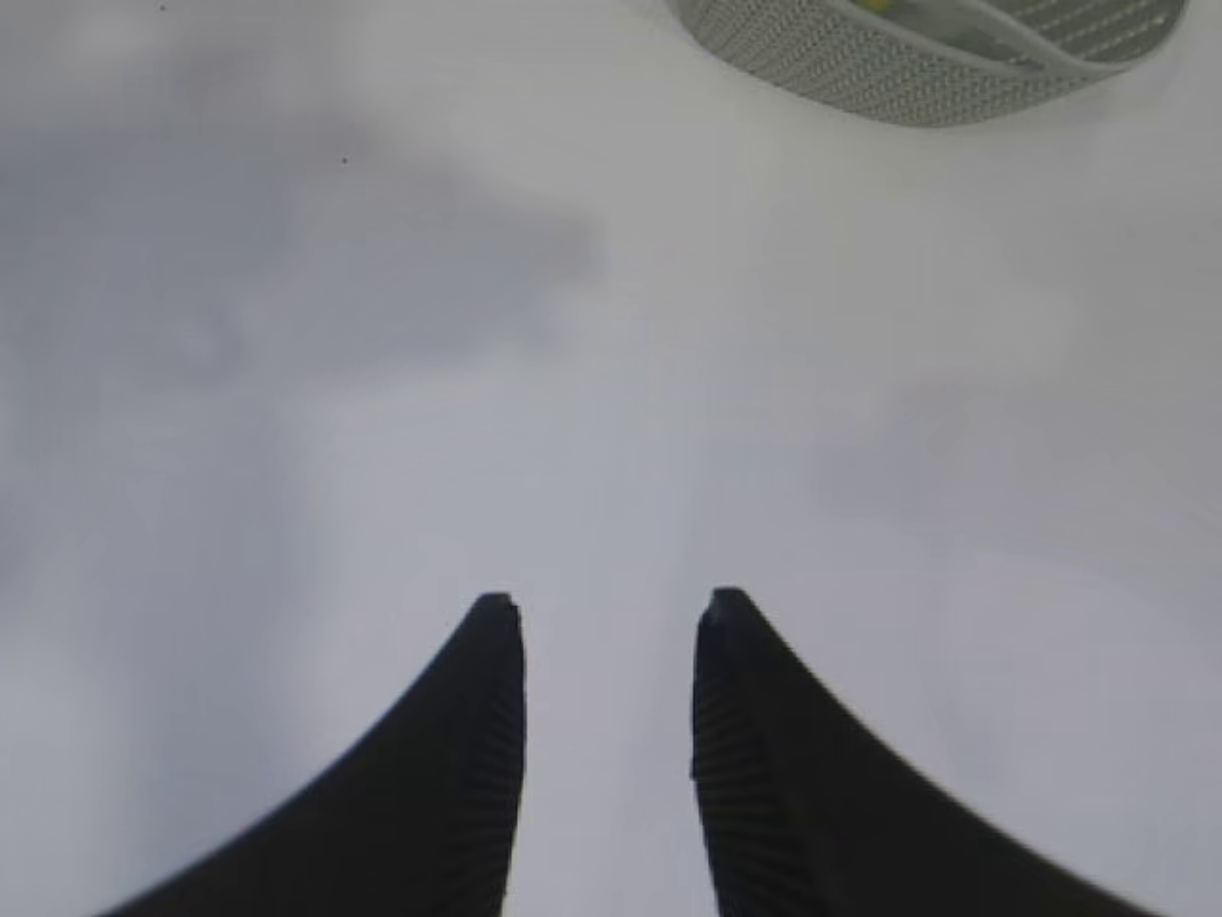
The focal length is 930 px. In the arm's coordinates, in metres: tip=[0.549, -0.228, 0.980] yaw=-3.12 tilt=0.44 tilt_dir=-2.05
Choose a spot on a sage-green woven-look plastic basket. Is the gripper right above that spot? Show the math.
Sage-green woven-look plastic basket: at (1012, 56)
Going straight down, the gripper lands at: (464, 476)
Offset right in the picture ≈ 0.148 m
Offset up in the picture ≈ 0.123 m
Picture right, in the arm's axes = (cos(yaw), sin(yaw)) = (cos(-3.12), sin(-3.12)) = (-1.000, -0.022)
Picture up, in the arm's axes = (-sin(yaw), cos(yaw)) = (0.022, -1.000)
Move = offset right × picture right + offset up × picture up = 0.148 × (-1.000, -0.022) + 0.123 × (0.022, -1.000) = (-0.145, -0.126) m
New position = tip + move = (0.549, -0.228) + (-0.145, -0.126) = (0.404, -0.354) m
Distance to move = √((-0.145)² + (-0.126)²) = 0.192 m
Lined up (within 0.02 m)? 0.192 ≥ 0.02, so no
